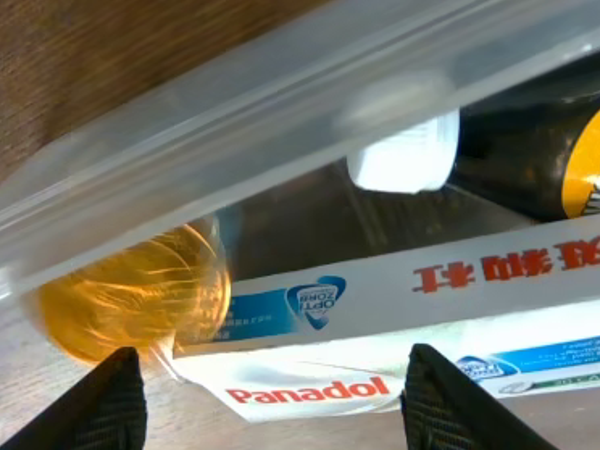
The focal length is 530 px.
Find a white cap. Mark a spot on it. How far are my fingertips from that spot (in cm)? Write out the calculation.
Where the fingertips would meet: at (273, 374), depth ≈ 9.5 cm
White cap: at (404, 165), depth ≈ 12.6 cm
Ahead = object depth − fingertip depth = 12.6 − 9.5 = 3.1 cm
Right of the fingertips ≈ 3.1 cm
Down from the fingertips ≈ -3.9 cm
Distance = √(ahead² + right² + down²) = √(3.1² + 3.1² + (-3.9)²) = 5.9 cm
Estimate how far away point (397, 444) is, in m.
0.221
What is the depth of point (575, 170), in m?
0.119
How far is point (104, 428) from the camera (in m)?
0.074
